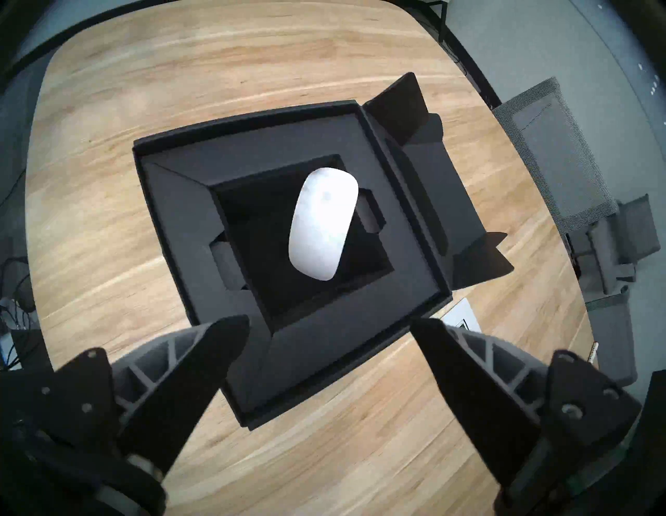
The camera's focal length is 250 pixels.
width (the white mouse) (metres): 0.055
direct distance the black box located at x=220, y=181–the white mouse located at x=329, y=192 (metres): 0.093
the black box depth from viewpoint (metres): 0.190
